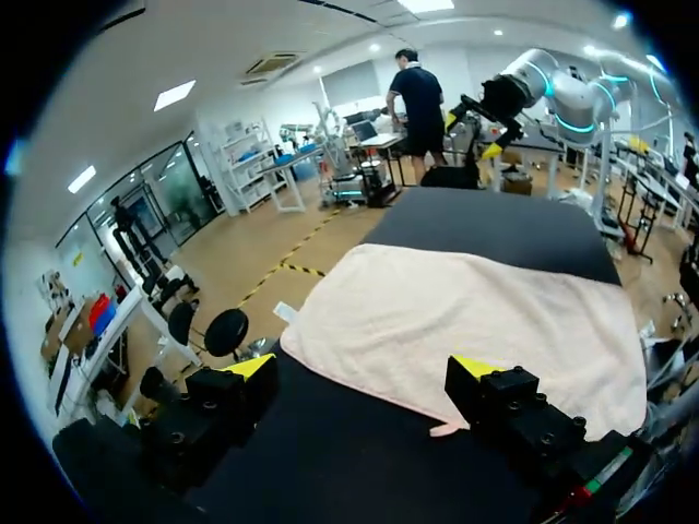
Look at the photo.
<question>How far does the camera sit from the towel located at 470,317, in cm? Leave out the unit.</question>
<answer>33.7</answer>
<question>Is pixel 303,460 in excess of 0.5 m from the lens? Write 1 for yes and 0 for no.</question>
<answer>0</answer>
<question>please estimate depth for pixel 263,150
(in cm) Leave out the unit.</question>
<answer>310.8</answer>
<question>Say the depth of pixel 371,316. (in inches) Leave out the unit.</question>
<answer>15.6</answer>
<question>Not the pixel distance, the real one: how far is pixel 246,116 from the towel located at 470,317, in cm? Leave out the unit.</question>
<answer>396.3</answer>
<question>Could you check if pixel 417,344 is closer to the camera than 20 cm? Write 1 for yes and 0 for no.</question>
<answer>0</answer>
